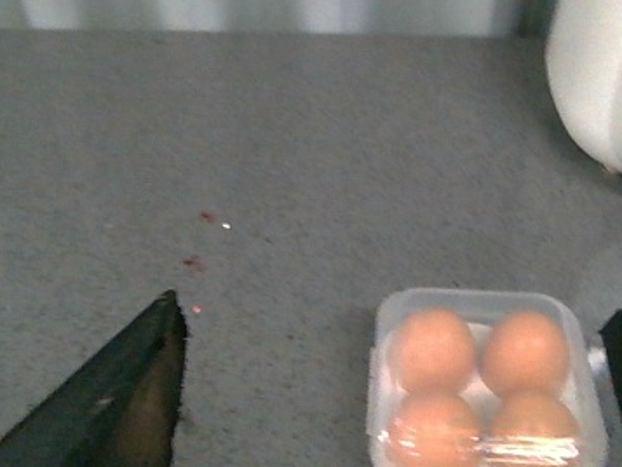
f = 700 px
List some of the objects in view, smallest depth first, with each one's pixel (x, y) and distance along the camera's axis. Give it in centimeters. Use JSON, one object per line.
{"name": "brown egg", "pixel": [525, 351], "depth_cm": 32.9}
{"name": "brown egg", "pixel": [434, 349], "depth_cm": 33.1}

